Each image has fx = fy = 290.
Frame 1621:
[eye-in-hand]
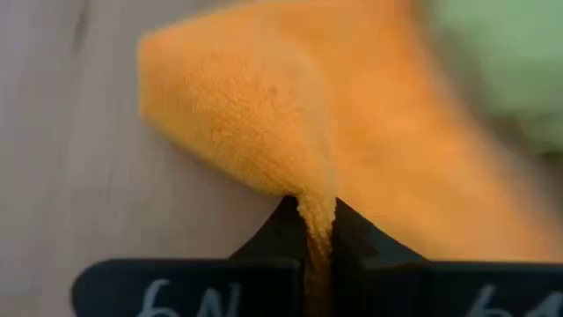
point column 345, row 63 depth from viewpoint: 15.7 centimeters
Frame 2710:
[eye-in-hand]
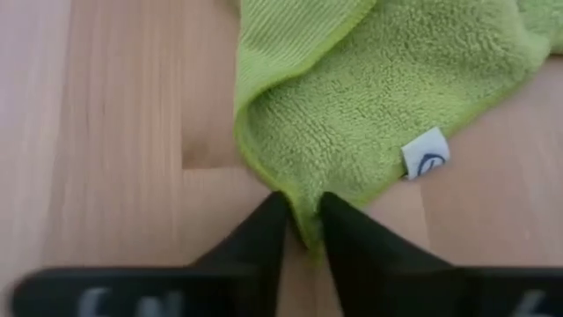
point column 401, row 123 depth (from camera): 10.8 centimeters
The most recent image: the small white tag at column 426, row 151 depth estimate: 10.4 centimeters
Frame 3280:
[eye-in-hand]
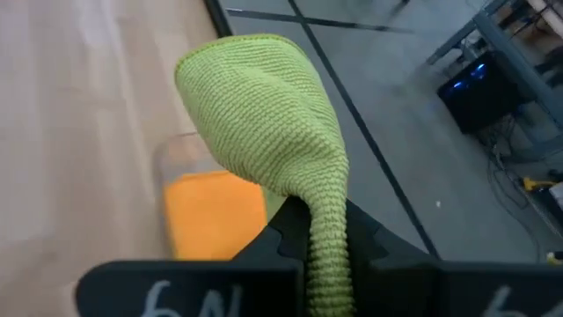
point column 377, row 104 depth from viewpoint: 217.3 centimeters
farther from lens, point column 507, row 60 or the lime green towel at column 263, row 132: Point column 507, row 60
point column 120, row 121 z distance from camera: 33.7 centimeters
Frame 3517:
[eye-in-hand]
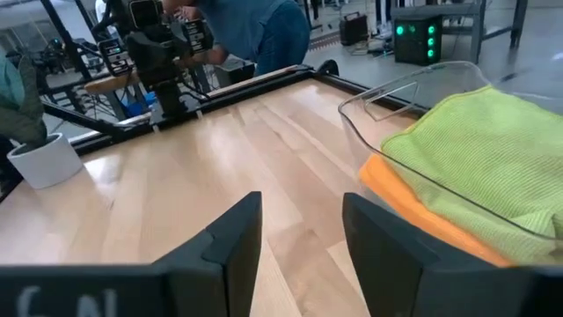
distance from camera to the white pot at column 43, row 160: 52.5 centimeters
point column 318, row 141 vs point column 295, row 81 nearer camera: Point column 318, row 141
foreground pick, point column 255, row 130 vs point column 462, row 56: Point column 255, row 130
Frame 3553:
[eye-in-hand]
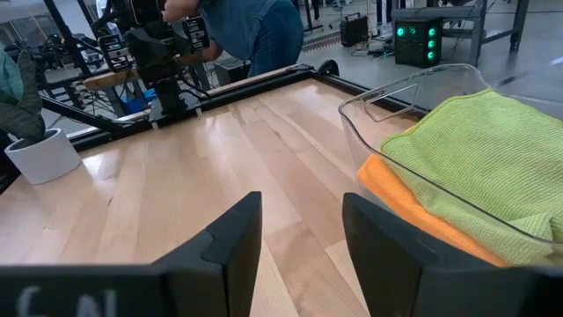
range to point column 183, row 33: 48.6 centimeters
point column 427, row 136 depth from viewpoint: 27.0 centimeters
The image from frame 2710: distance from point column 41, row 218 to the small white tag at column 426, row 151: 13.1 centimeters
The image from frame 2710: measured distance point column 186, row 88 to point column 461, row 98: 10.5 centimeters
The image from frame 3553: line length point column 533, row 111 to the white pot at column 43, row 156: 71.9 centimeters
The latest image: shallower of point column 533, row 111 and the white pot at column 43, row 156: Point column 533, row 111
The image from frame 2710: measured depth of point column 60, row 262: 8.8 centimeters
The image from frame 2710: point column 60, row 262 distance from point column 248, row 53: 9.2 centimeters
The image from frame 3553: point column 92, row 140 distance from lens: 65.5 centimeters
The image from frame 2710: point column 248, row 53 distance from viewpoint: 10.4 centimeters
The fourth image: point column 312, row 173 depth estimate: 38.9 centimeters
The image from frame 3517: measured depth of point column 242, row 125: 59.9 centimeters
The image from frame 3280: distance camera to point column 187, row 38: 44.3 centimeters
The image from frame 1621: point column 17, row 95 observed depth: 12.8 centimeters
